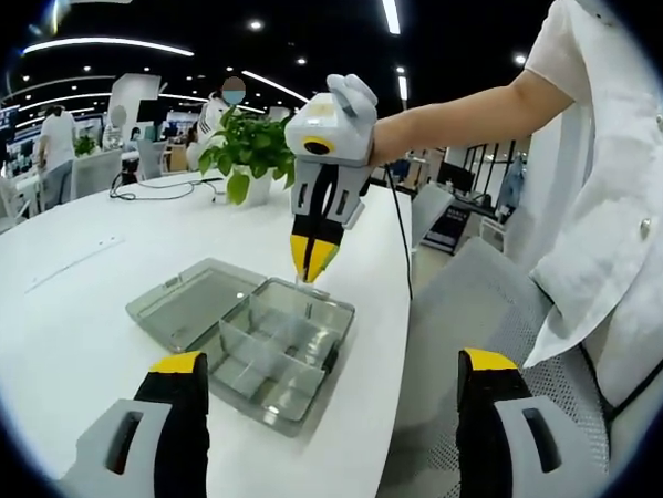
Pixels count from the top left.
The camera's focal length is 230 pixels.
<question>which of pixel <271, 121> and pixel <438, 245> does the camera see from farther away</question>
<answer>Pixel <438, 245></answer>
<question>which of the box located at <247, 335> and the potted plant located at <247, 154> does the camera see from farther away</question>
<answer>The potted plant</answer>
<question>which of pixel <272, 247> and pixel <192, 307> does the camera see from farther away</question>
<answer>Pixel <272, 247></answer>
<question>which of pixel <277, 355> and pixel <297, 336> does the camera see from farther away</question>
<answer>Pixel <297, 336></answer>
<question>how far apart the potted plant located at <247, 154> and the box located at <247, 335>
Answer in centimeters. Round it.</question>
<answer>55 cm</answer>
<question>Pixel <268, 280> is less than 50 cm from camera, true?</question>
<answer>Yes</answer>
